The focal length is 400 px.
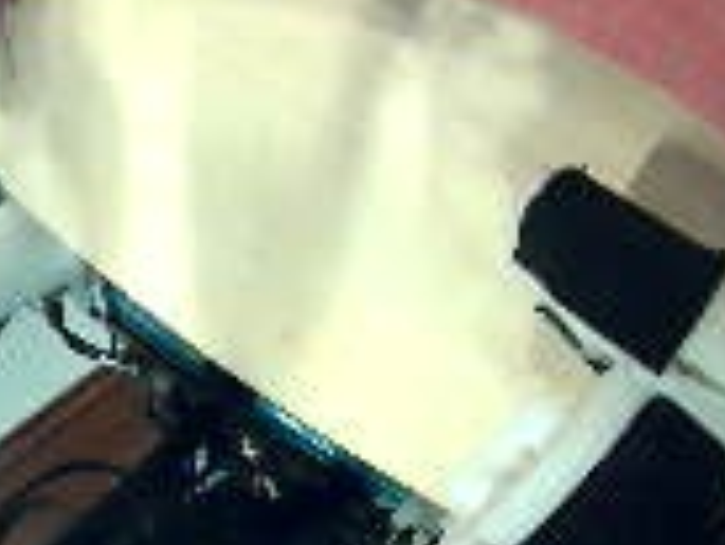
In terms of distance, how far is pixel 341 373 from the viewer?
0.163 meters

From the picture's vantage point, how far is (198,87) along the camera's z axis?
13.4cm

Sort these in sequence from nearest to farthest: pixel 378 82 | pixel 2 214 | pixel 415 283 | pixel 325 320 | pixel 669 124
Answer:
pixel 669 124 < pixel 378 82 < pixel 415 283 < pixel 325 320 < pixel 2 214

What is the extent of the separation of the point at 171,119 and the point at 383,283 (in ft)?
0.354

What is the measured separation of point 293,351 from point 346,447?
0.057 m

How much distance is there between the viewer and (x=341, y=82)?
0.110 m

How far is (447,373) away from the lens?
0.138 metres

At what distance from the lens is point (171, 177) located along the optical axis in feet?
0.527

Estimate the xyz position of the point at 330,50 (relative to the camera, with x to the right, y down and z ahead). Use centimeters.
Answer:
(-0.9, -6.5, 10.7)

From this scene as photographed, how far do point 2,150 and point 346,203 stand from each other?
326 mm

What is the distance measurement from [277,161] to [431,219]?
2.22 inches

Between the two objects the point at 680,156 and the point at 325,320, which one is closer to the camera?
the point at 680,156

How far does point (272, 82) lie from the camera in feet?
0.393

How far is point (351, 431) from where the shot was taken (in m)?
0.178

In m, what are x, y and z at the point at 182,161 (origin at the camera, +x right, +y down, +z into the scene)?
(-0.075, -0.047, 0.154)

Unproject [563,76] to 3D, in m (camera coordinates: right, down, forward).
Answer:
(0.048, -0.047, 0.084)

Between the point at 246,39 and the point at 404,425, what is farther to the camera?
the point at 404,425

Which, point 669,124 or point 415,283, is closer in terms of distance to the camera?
point 669,124

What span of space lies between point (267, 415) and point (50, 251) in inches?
9.28

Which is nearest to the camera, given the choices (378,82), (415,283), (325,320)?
(378,82)

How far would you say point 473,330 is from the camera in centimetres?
12.5

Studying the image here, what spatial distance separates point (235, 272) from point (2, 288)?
0.254m

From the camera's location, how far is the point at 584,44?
0.078m
